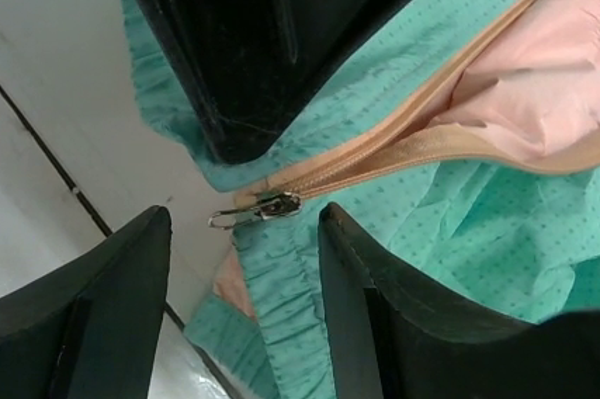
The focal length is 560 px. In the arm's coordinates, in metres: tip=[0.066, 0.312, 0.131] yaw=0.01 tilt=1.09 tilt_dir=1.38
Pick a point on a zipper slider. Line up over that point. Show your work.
Zipper slider: at (283, 205)
Going straight down, the gripper lands at: (235, 220)
Offset right in the picture ≈ 0.012 m
Offset up in the picture ≈ 0.004 m
Picture right, in the arm's axes = (cos(yaw), sin(yaw)) = (cos(0.01), sin(0.01)) = (1.000, 0.010)
Picture up, in the arm's axes = (-sin(yaw), cos(yaw)) = (-0.010, 1.000)
Move = offset right × picture right + offset up × picture up = 0.012 × (1.000, 0.010) + 0.004 × (-0.010, 1.000) = (0.012, 0.004) m
Target = tip + move = (0.066, 0.312) + (0.012, 0.004) = (0.078, 0.316) m
Distance to move = √(0.012² + 0.004²) = 0.013 m
Lined up already (within 0.02 m)? 0.013 < 0.02, so yes
